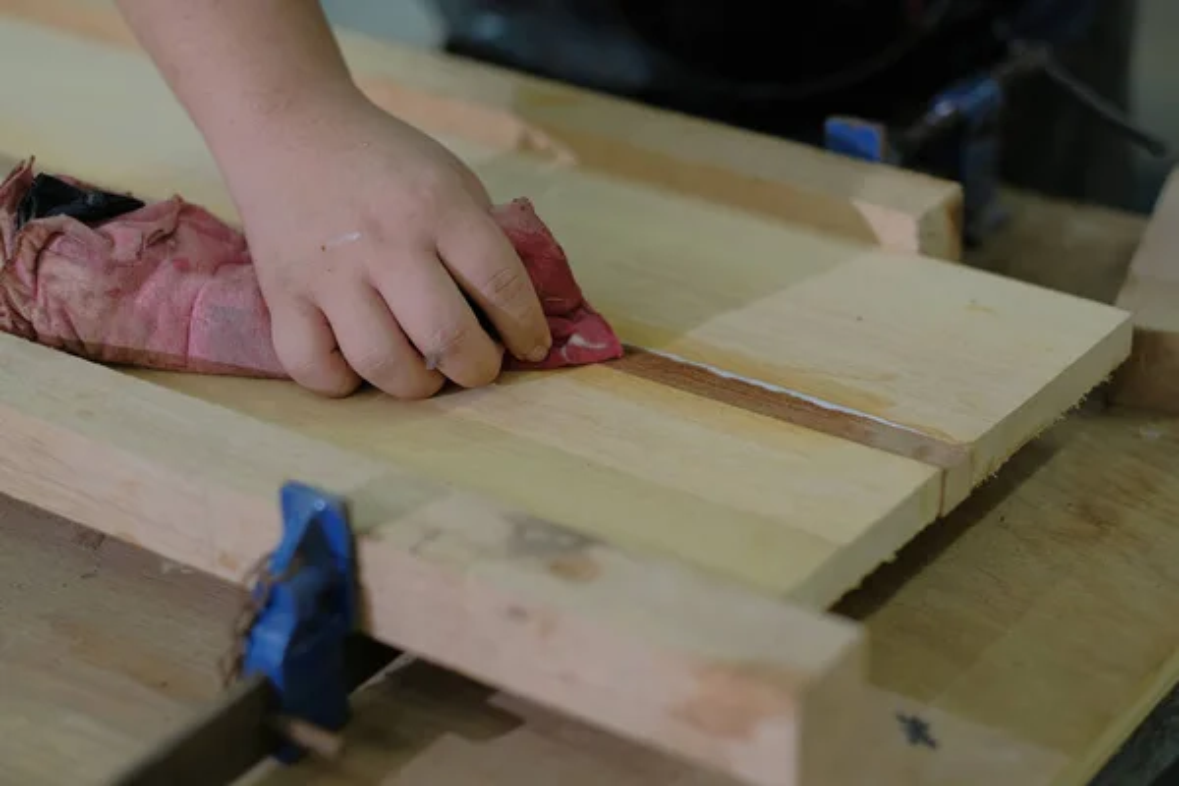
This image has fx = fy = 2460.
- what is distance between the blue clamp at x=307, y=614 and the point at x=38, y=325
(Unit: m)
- approx. 0.27 m
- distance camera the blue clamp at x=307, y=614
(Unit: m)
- approx. 1.08 m
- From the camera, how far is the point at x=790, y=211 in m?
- approx. 1.44 m
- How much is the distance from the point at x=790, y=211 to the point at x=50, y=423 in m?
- approx. 0.48 m
